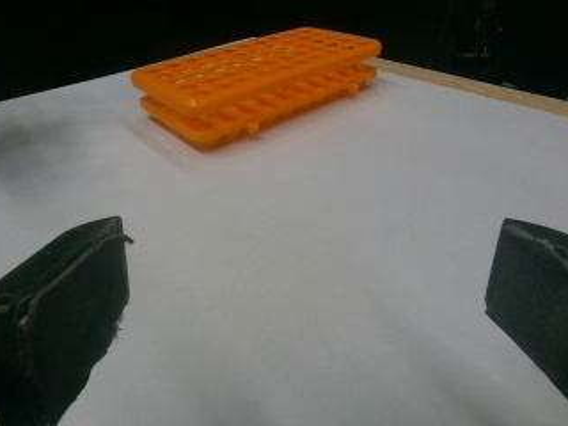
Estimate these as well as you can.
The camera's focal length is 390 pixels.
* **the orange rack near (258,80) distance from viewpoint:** 33.4 cm.
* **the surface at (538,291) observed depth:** 7.8 cm.
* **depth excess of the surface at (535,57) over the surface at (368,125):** 126.5 cm.
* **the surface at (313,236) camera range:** 24.3 cm.
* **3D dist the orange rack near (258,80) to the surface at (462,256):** 21.7 cm.
